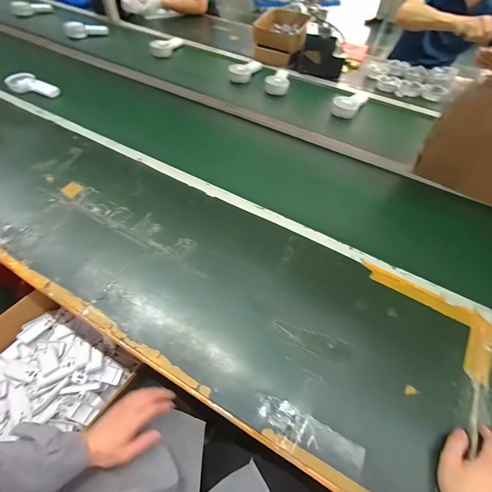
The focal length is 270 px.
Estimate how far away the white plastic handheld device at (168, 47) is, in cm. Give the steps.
Endpoints: (149, 49), (184, 44)
True size: about 15.3 cm
Size in the image = sqrt((184 - 149)^2 + (49 - 44)^2) = 35 px
Distance = focal length * true size / size in the image = 270 * 15.3 / 35 = 118.0 cm
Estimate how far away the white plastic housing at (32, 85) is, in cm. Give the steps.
Endpoints: (3, 81), (59, 89)
True size: about 20.4 cm
Size in the image = sqrt((59 - 3)^2 + (89 - 81)^2) = 57 px
Distance = focal length * true size / size in the image = 270 * 20.4 / 57 = 96.6 cm
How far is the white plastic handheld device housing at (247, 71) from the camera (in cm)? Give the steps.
Endpoints: (228, 73), (262, 68)
True size: about 14.4 cm
Size in the image = sqrt((262 - 228)^2 + (73 - 68)^2) = 34 px
Distance = focal length * true size / size in the image = 270 * 14.4 / 34 = 114.4 cm
